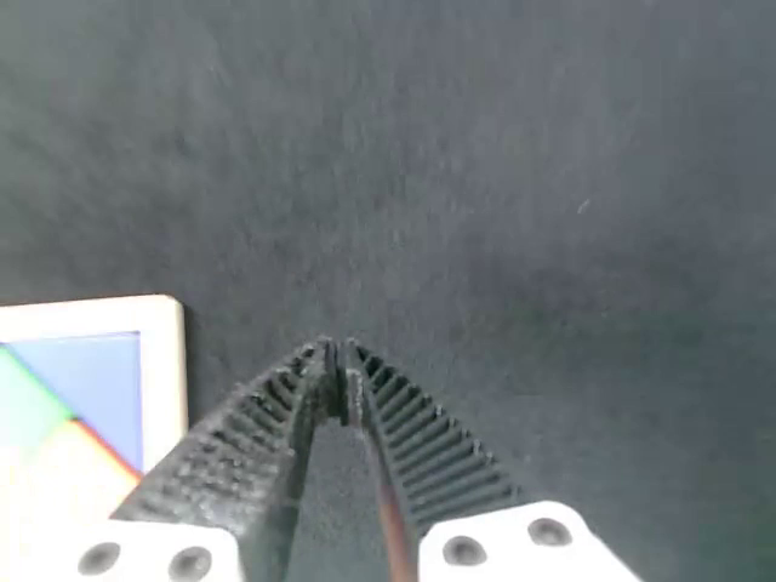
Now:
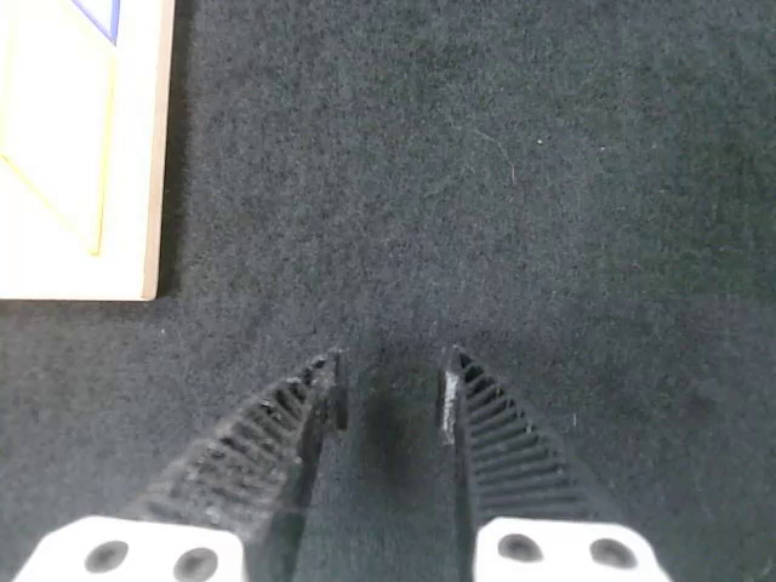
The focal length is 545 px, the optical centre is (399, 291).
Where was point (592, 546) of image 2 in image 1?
on the gripper
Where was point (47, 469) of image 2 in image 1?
out of view
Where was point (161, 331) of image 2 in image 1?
out of view
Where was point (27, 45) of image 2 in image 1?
[77, 477]
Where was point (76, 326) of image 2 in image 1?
out of view
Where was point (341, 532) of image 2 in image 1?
out of view
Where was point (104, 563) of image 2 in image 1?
on the gripper
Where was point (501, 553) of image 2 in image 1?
on the gripper
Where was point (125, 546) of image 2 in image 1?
on the gripper
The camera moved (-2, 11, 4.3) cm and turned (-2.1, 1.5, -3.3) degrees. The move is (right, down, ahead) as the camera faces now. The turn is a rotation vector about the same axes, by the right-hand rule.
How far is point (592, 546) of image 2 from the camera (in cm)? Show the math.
Same point in image 1: it moves with the camera, so can't triangulate
Depth ≈ 7.3 cm
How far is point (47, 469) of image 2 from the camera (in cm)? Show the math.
Same point in image 1: out of view, so can't triangulate
Depth ≈ 14.0 cm
